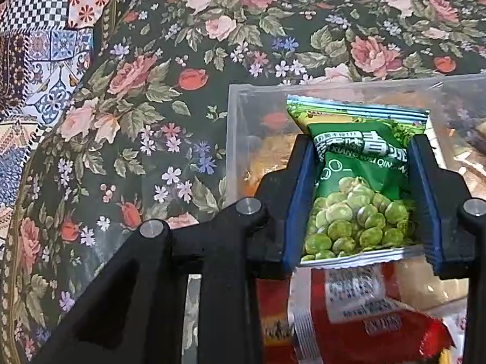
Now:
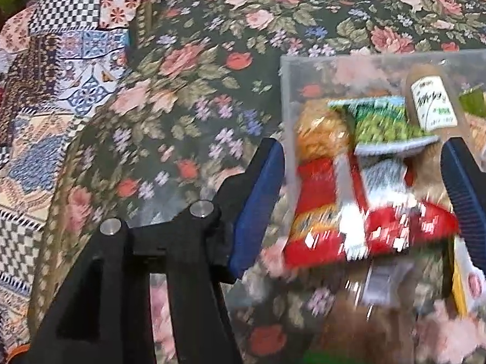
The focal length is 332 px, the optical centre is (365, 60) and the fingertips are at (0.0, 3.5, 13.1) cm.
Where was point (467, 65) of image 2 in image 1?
[465, 88]
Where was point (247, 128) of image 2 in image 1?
[197, 166]
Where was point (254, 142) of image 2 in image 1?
[206, 183]
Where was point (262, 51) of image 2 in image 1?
[220, 68]
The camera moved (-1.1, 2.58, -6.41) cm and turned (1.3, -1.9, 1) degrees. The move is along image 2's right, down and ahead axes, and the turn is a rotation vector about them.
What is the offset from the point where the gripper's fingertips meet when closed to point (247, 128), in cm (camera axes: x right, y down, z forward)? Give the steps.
In image 1: (197, 166)
Lens distortion: too large to triangulate
Depth: about 29.0 cm
Right of the camera: about -11.0 cm
Down from the camera: about 6.4 cm
From the fingertips = (right, down, depth) - fingertips = (-11.0, 6.4, 29.0) - (0.0, 3.5, 13.1) = (-11.0, 2.9, 15.9) cm
If I closed now, would that point be between the fingertips? no
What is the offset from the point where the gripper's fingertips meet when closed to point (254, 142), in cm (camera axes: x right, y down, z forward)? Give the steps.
In image 1: (206, 183)
Lens distortion: too large to triangulate
Depth: about 28.5 cm
Right of the camera: about -10.1 cm
Down from the camera: about 7.6 cm
From the fingertips = (right, down, depth) - fingertips = (-10.1, 7.6, 28.5) - (0.0, 3.5, 13.1) = (-10.1, 4.1, 15.4) cm
If I closed now, would that point be between the fingertips? no
